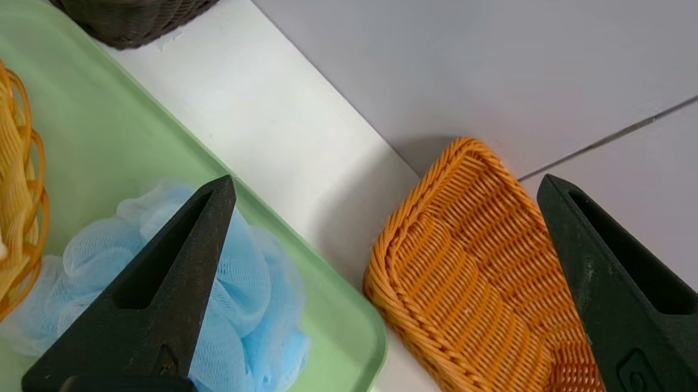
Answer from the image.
Question: Give a pixel on an orange basket, and its distance along the optical axis in m.
Answer: (476, 276), 0.413 m

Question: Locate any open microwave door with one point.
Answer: No open microwave door visible.

